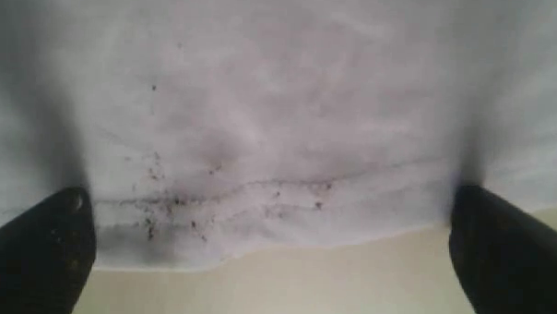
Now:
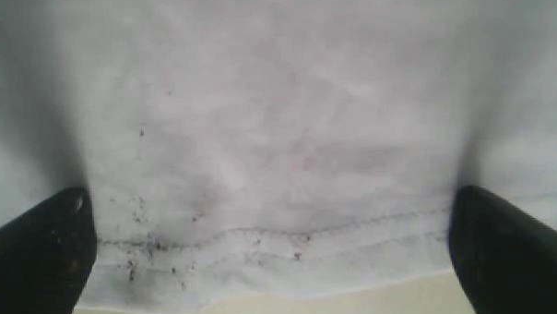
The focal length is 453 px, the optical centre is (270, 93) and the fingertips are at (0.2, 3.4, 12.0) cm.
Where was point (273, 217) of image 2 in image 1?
[292, 168]
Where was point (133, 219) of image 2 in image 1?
[149, 176]
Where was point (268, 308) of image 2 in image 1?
[291, 259]
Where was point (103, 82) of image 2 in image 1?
[109, 37]
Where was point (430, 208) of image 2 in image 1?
[449, 152]
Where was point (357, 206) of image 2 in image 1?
[376, 152]
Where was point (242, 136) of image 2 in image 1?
[255, 85]
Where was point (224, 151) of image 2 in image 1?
[238, 102]
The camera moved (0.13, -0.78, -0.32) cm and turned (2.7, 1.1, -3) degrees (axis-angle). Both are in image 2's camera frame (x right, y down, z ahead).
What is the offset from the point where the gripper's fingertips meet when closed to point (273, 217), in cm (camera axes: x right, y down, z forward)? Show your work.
Same point in image 1: (292, 168)
Lens distortion: small
Corrected for the turn = (292, 168) rotated by (-2.7, -1.1, 3) degrees = (279, 191)
Shift in y = 191 - 217 = -26 px
Pixels from centre = 191 - 93 = 98 px
Depth = (focal length * move down - pixels from centre * move ahead) / shift = (453 * (-0.78) - 98 * (-0.32)) / (-26) = (-353.34 - (-31.36)) / (-26) = -321.98 / (-26) = 12.4 cm
Right of the camera = (x - centre x) * depth / focal length = (273 - 270) * 12.4 / 453 = 0.1 cm
Down from the camera = (y - centre y) * depth / focal length = (217 - 93) * 12.4 / 453 = 3.4 cm
Offset = (right, down, depth) - fingertips = (0.1, 3.4, 12.4) - (0.2, 3.4, 12.0) = (-0.1, 0.0, 0.4) cm
Would closing now pinch that exact spot? yes
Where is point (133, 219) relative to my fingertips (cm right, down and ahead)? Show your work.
Same point in image 1: (149, 176)
Lens distortion: small
Corrected for the turn = (149, 176) rotated by (-2.7, -1.1, 3) degrees = (134, 192)
Shift in y = 192 - 219 = -27 px
Pixels from centre = 192 - 93 = 99 px
Depth = (focal length * move down - pixels from centre * move ahead) / shift = (453 * (-0.78) - 99 * (-0.32)) / (-27) = (-353.34 - (-31.68)) / (-27) = -321.66 / (-27) = 11.9 cm
Right of the camera = (x - centre x) * depth / focal length = (133 - 270) * 11.9 / 453 = -3.6 cm
Down from the camera = (y - centre y) * depth / focal length = (219 - 93) * 11.9 / 453 = 3.3 cm
Offset = (right, down, depth) - fingertips = (-3.6, 3.3, 11.9) - (0.2, 3.4, 12.0) = (-3.8, -0.1, -0.1) cm
Would closing now pinch that exact spot? maybe
